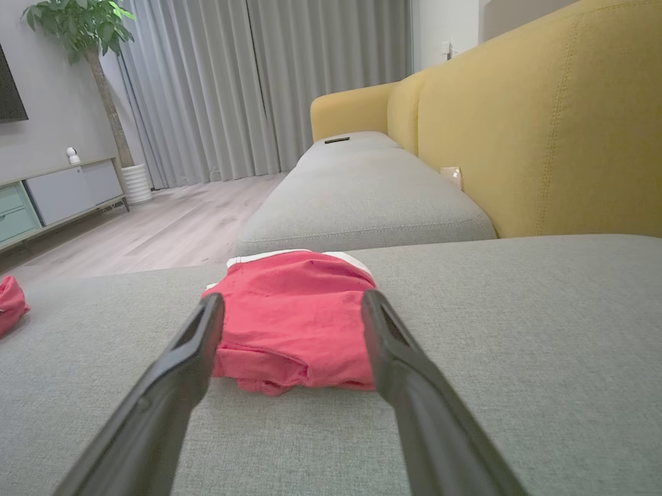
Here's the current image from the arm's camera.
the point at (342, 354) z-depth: 0.227 m
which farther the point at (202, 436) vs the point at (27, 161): the point at (27, 161)
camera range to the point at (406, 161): 1.243 m
